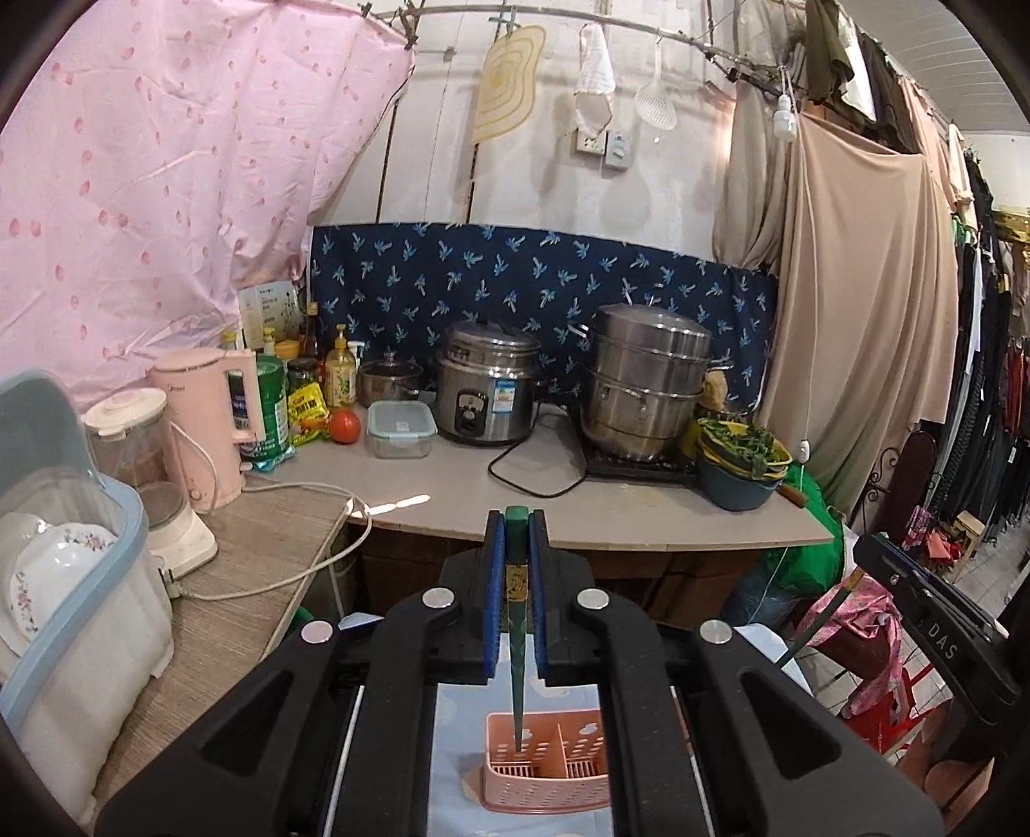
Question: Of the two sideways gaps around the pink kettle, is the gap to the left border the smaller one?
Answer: Yes

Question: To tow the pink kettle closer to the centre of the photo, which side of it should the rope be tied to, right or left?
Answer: Right

